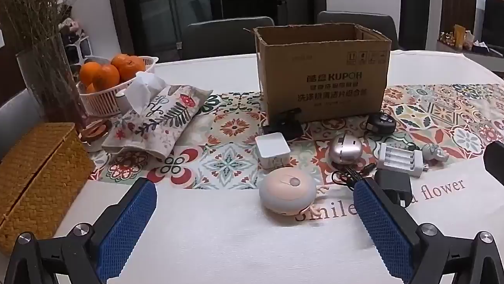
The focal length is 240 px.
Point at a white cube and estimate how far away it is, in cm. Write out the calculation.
Location: (273, 149)
Edges: (257, 154), (289, 147)
Size in pixels = √((289 - 257)² + (154 - 147)²) = 33 px
True size ≈ 4.7 cm
Depth = focal length · true size / size in pixels = 240 · 4.7 / 33 = 34.2 cm
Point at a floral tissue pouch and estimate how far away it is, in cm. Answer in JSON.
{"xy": [152, 132], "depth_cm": 35.2}
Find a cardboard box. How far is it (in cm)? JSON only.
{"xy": [329, 71], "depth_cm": 37.1}
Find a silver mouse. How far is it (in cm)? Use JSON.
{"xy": [344, 148], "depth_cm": 31.7}
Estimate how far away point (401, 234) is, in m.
0.064
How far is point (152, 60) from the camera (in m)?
0.633
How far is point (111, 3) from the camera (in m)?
1.417
